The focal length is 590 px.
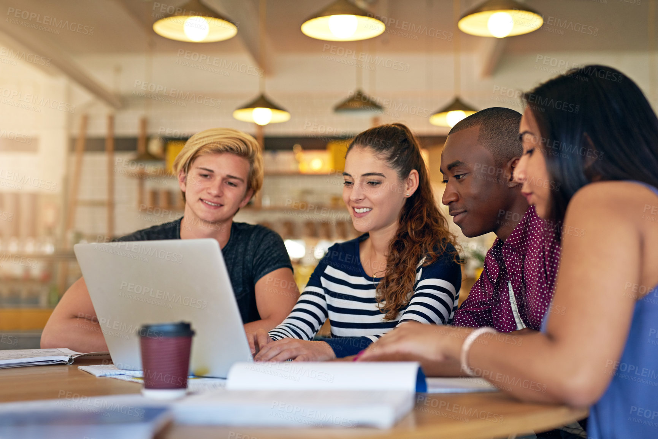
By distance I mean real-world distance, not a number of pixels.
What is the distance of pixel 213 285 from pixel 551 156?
665 millimetres

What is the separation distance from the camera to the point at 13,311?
3988mm

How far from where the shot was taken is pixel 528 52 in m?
6.63

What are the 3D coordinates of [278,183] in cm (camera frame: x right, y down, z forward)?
(-59, -42, 696)

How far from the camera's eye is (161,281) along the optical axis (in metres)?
1.16

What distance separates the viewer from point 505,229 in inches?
66.6

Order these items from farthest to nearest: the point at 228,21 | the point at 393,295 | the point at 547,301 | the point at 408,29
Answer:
the point at 408,29 → the point at 228,21 → the point at 393,295 → the point at 547,301

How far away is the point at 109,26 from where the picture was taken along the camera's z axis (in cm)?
581

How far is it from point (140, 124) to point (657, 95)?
602cm

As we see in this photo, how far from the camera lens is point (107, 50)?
6.67 metres

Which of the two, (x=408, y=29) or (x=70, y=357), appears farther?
(x=408, y=29)

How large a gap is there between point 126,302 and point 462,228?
959mm

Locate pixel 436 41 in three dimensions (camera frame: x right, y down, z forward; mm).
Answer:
(1166, -1929, 6441)

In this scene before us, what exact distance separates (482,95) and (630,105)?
239 inches

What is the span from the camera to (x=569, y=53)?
665 cm

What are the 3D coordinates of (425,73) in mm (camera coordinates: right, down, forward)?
(1131, -1705, 6957)

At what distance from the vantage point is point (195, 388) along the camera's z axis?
108 cm

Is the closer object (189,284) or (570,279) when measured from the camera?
(570,279)

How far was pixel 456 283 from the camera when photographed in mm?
1705

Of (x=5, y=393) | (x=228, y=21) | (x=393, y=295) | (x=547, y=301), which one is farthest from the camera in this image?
(x=228, y=21)

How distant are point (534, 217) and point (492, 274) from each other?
21cm

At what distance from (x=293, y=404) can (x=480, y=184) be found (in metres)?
1.04

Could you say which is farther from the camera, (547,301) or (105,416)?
(547,301)
